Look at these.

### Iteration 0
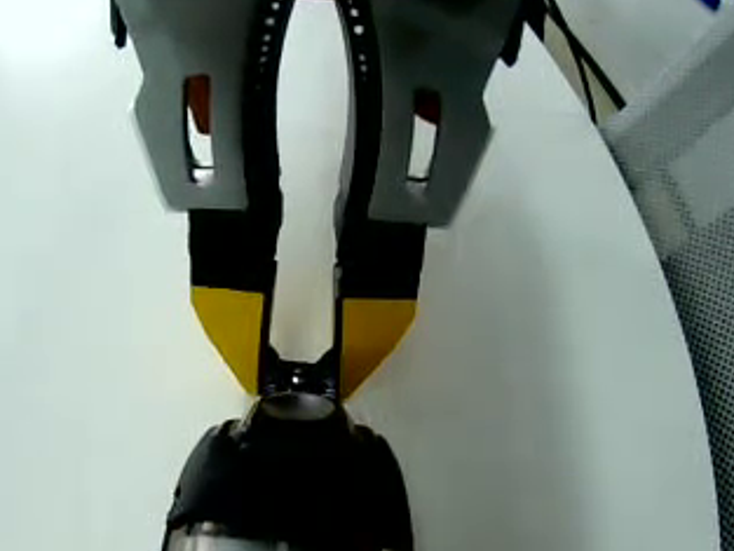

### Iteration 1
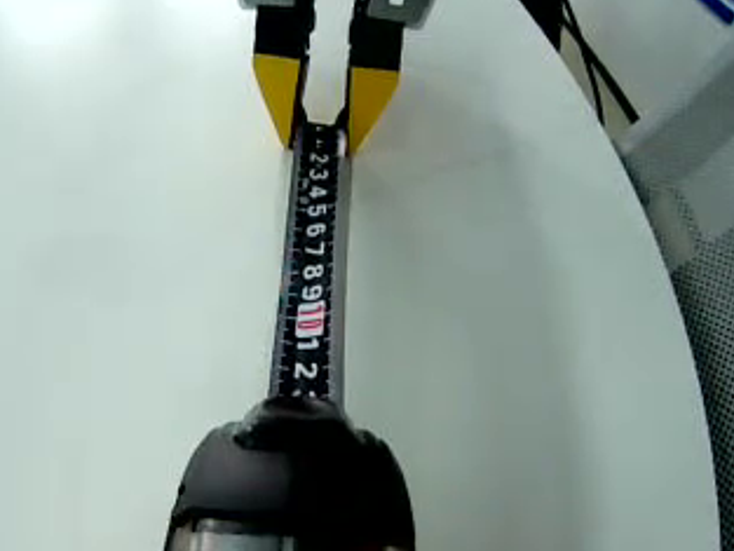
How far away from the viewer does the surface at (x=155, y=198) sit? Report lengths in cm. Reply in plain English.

Relative to the camera, the surface at (x=155, y=198) sits at a depth of 20.0 centimetres.

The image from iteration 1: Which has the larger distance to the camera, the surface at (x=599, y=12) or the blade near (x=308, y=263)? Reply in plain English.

Checking the surface at (x=599, y=12) against the blade near (x=308, y=263), the farther from the camera turns out to be the surface at (x=599, y=12).

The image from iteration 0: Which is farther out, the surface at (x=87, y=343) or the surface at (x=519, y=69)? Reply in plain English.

Of the surface at (x=87, y=343) and the surface at (x=519, y=69), the more distant from the viewpoint is the surface at (x=519, y=69).

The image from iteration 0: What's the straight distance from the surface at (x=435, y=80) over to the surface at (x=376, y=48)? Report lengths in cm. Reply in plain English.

Measured point to point, the surface at (x=435, y=80) and the surface at (x=376, y=48) are 1.5 centimetres apart.

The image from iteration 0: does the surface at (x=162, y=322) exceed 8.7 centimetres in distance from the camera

Yep

